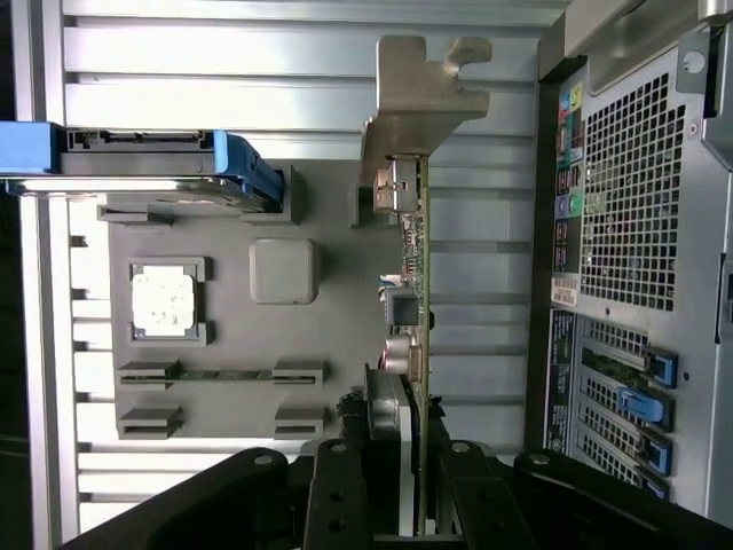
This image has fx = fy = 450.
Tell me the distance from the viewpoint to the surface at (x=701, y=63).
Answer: 18.2 centimetres
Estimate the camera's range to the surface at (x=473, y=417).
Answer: 34.8 centimetres
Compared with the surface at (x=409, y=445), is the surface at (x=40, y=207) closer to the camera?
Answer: no
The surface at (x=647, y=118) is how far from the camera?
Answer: 21.9 centimetres
